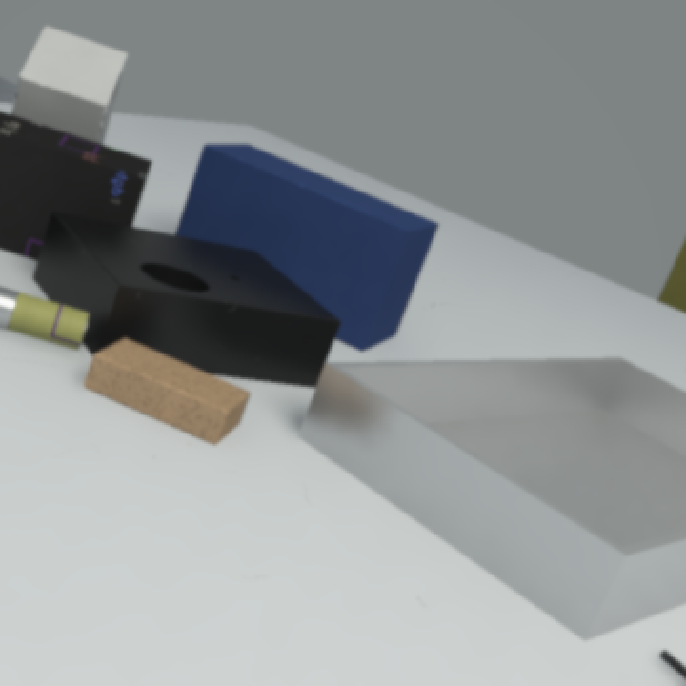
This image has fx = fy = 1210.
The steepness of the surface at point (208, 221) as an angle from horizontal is 90 degrees.
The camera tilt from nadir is 74 degrees.
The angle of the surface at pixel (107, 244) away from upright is 90 degrees.
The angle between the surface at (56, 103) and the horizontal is 66 degrees.
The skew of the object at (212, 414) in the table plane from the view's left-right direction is 13 degrees.
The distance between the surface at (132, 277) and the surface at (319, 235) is 5.5 inches.
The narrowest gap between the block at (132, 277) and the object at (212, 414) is 0.3 inches.
